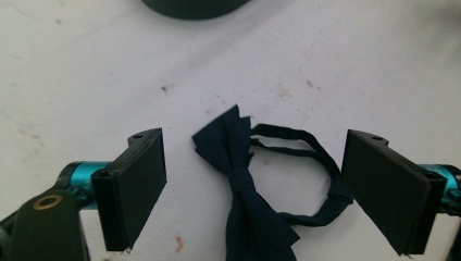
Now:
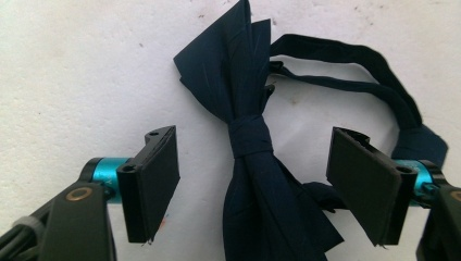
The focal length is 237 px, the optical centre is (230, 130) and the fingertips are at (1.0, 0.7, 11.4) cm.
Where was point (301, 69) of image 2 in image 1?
[269, 143]
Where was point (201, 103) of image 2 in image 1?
[209, 163]
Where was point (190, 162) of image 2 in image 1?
[201, 202]
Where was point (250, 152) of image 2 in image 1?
[242, 189]
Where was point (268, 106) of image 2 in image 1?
[251, 163]
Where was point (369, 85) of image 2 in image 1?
[310, 151]
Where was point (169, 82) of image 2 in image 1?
[187, 151]
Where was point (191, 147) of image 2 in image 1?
[203, 192]
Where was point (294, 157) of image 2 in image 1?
[268, 196]
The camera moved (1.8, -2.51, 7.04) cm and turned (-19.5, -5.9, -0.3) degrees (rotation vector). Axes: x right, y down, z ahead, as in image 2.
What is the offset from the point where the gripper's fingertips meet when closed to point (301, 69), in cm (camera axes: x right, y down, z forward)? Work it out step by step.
In image 1: (269, 143)
Lens distortion: small
Corrected for the turn = (269, 143) rotated by (19.5, 5.9, 0.3) degrees = (297, 60)
Parallax in y = 60 - 69 = -9 px, too small to triangulate
Depth ≈ 12.9 cm
Right of the camera = (x - centre x) * depth / focal length = (301 - 230) * 12.9 / 237 = 3.9 cm
Down from the camera = (y - centre y) * depth / focal length = (69 - 130) * 12.9 / 237 = -3.3 cm
Offset = (right, down, depth) - fingertips = (3.9, -3.3, 12.9) - (1.0, 0.7, 11.4) = (2.9, -4.0, 1.5) cm
Would the fingertips close on that exact spot? no
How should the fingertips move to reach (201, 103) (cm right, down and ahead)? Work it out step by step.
In image 1: (209, 163)
Lens distortion: small
Corrected for the turn = (209, 163) rotated by (19.5, 5.9, 0.3) degrees = (234, 81)
Parallax in x = 234 - 201 = 33 px
Pixels from centre = 234 - 230 = 4 px
Depth = (focal length * move right - pixels from centre * move ahead) / parallax = (237 * 1.8 - 4 * 7.04) / 33 = (426.6 - 28.16) / 33 = 398.44 / 33 = 12.1 cm
Right of the camera = (x - centre x) * depth / focal length = (201 - 230) * 12.1 / 237 = -1.5 cm
Down from the camera = (y - centre y) * depth / focal length = (103 - 130) * 12.1 / 237 = -1.4 cm
Offset = (right, down, depth) - fingertips = (-1.5, -1.4, 12.1) - (1.0, 0.7, 11.4) = (-2.5, -2.1, 0.7) cm
Would the fingertips close on that exact spot? maybe
